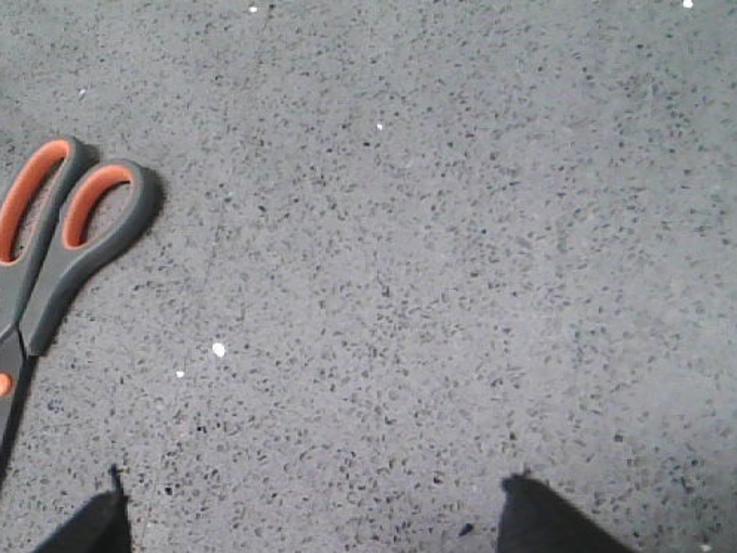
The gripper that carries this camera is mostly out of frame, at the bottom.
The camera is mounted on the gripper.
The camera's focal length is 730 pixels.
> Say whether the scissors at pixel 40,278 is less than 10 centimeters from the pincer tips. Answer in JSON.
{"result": false}
